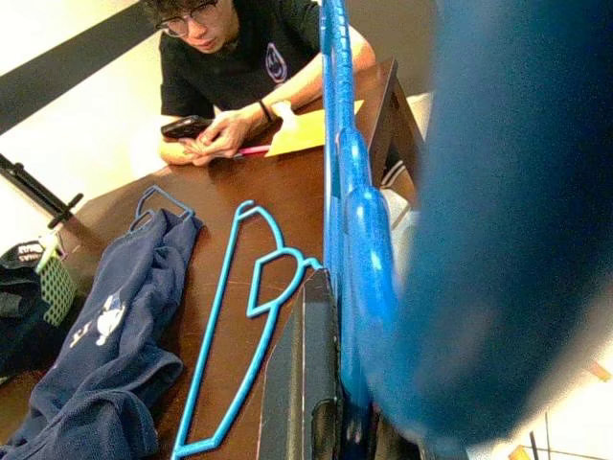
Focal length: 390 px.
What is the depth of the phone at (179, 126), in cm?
66.1
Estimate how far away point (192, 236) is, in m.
0.554
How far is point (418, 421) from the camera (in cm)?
5.3
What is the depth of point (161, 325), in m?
0.411
